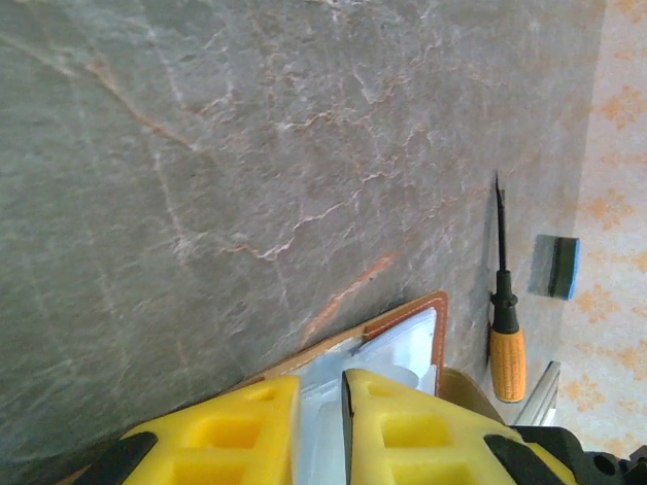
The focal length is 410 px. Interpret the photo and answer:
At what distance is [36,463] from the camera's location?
0.216 feet

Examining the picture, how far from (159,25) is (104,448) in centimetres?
7.9

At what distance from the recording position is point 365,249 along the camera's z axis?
0.455 ft

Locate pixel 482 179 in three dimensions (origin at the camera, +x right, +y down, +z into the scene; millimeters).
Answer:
(89, -35, 227)

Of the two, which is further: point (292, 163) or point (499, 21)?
point (499, 21)

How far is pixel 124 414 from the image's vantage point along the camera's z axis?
7.7 cm

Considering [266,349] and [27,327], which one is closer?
[27,327]

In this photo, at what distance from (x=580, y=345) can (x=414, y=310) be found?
23.46 inches

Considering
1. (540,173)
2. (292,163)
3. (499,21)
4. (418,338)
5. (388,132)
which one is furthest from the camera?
(540,173)

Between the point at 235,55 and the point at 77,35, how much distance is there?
3.2 cm

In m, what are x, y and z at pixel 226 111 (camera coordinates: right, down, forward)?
(-0.021, -0.028, 0.087)

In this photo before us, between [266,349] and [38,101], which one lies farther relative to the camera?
[266,349]

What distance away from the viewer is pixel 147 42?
0.235 feet

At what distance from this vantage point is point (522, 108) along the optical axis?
275mm

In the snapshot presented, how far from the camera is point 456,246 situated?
0.682 ft

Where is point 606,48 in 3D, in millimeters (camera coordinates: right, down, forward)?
(403, -276, 579)

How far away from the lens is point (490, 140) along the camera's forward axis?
0.230m

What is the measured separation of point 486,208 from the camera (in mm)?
239

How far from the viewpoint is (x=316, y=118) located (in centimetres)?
11.0

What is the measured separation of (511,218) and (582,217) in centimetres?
41.2

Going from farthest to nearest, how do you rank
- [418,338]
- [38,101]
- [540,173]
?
[540,173], [418,338], [38,101]

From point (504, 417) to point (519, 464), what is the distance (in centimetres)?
36.1
